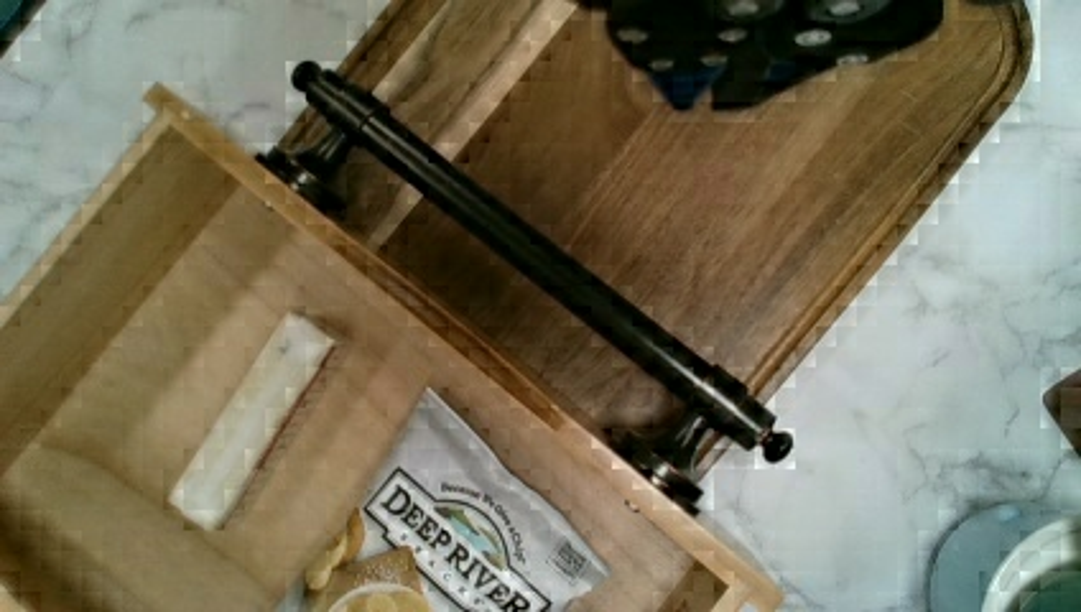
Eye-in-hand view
How far away from the viewer does the drawer handle at (x=536, y=261) sit?
374 millimeters.

the butter at (x=253, y=422) how wide
About 31 millimeters.

Determine the length of the butter at (x=253, y=422).
118 millimeters or so.

What distance is the cutting board at (x=712, y=240) from the camera at?
Approximately 438 millimeters.

